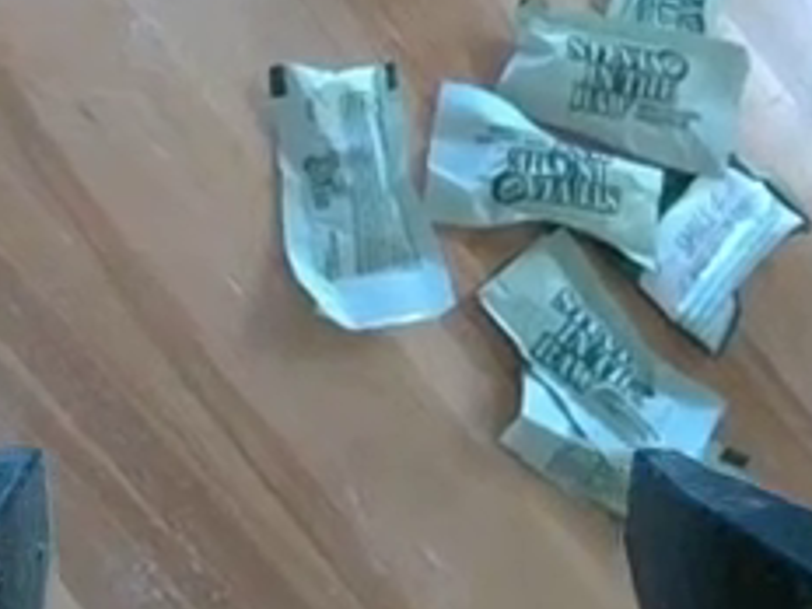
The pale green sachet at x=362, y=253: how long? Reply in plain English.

Best guess, 6.1cm.

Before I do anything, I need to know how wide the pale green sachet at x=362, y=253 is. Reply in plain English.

Approximately 2.9cm.

